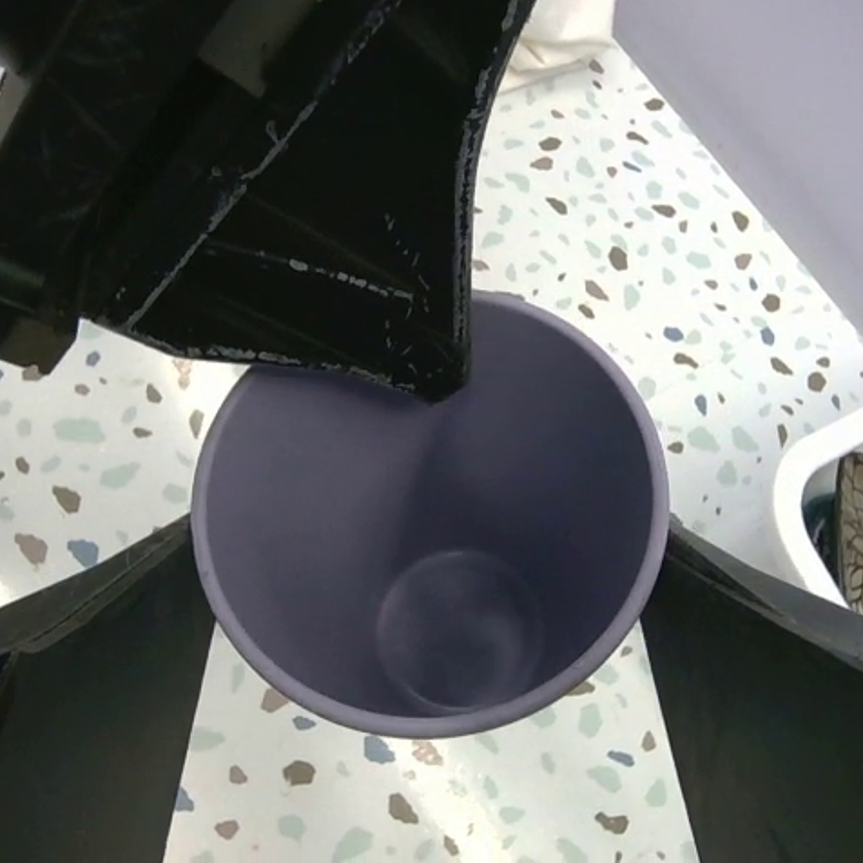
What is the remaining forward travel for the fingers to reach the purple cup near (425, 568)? Approximately 2.0 centimeters
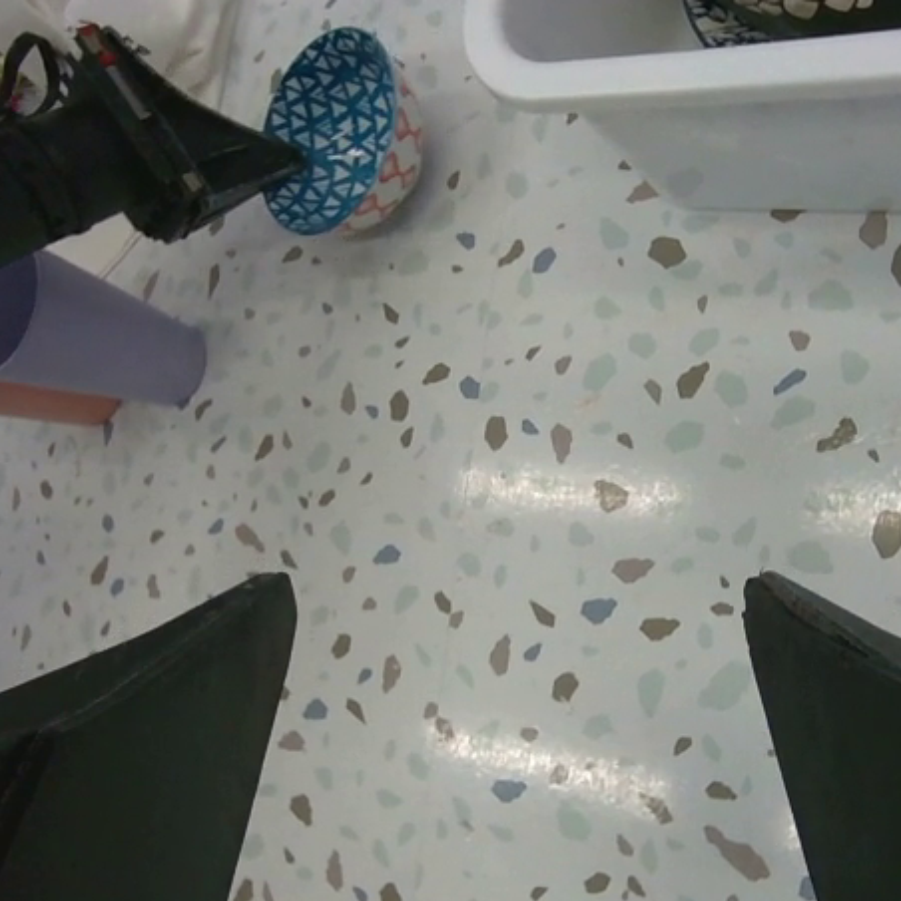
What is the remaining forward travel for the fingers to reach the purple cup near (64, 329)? Approximately 28.4 centimeters
